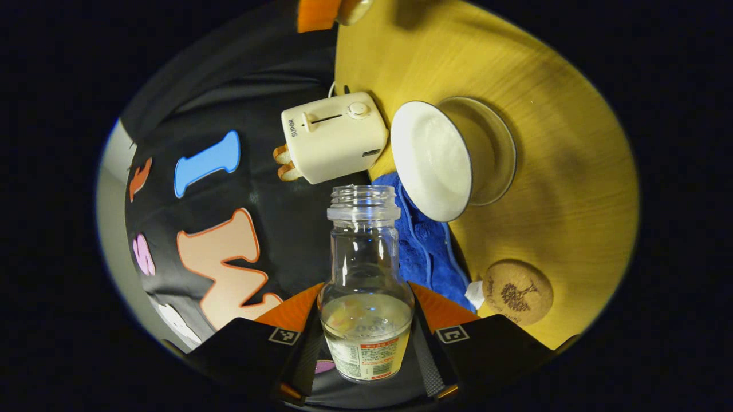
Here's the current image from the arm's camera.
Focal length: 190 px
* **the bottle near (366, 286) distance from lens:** 8.6 centimeters
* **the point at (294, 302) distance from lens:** 9.5 centimeters
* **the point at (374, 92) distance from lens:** 25.6 centimeters
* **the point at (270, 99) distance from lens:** 38.1 centimeters
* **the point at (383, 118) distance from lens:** 26.8 centimeters
